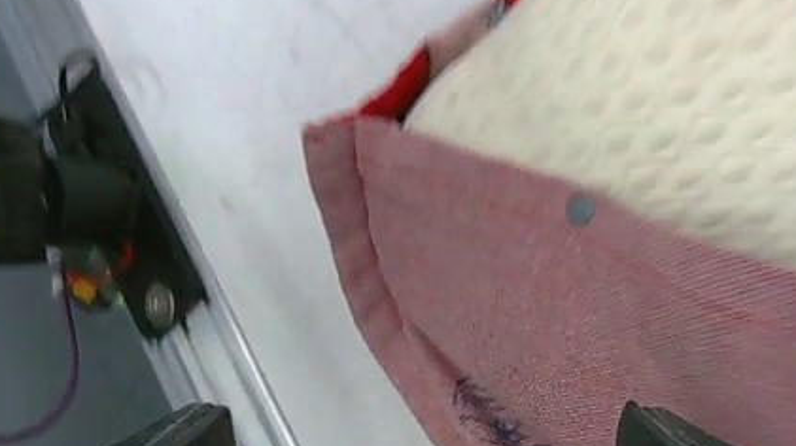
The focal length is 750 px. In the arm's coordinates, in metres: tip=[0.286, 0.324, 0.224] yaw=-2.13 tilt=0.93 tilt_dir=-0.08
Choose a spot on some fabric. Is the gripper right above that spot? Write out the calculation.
Fabric: at (539, 282)
Where the gripper would land: (610, 355)
Offset right in the picture ≈ -0.028 m
Offset up in the picture ≈ 0.025 m
Picture right, in the arm's axes = (cos(yaw), sin(yaw)) = (cos(-2.13), sin(-2.13)) = (-0.531, -0.848)
Picture up, in the arm's axes = (-sin(yaw), cos(yaw)) = (0.848, -0.531)
Move = offset right · picture right + offset up · picture up = -0.028 · (-0.531, -0.848) + 0.025 · (0.848, -0.531) = (0.036, 0.010) m
Target = tip + move = (0.286, 0.324) + (0.036, 0.010) = (0.322, 0.334) m
Distance to move = √(0.036² + 0.010²) = 0.037 m
Lined up (within 0.02 m)? 0.037 ≥ 0.02, so no
